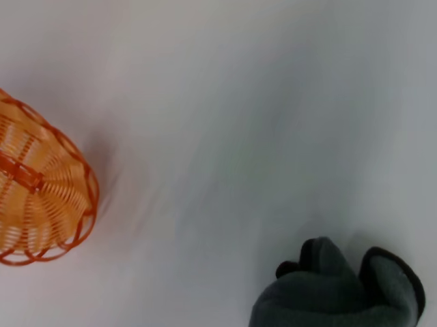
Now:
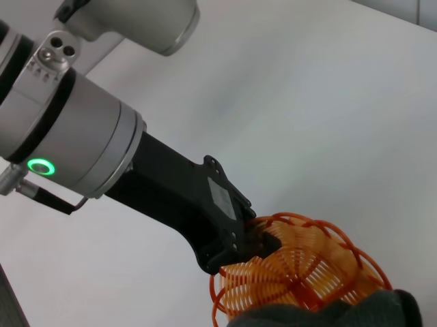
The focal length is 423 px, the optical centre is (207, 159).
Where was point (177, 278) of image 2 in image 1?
out of view
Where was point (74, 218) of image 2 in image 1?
out of view
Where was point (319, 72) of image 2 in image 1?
out of view
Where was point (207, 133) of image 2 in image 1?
out of view
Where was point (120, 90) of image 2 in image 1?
out of view
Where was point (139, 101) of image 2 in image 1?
out of view
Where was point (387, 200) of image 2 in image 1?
[104, 43]
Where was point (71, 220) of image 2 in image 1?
out of view
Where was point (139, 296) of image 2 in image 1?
out of view
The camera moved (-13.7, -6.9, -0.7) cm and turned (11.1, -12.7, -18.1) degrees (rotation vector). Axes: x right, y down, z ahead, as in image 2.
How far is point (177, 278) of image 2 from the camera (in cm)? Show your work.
Same point in image 1: out of view, so can't triangulate
Depth ≈ 40.9 cm
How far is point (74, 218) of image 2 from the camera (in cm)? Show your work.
Same point in image 1: out of view, so can't triangulate
Depth ≈ 47.0 cm
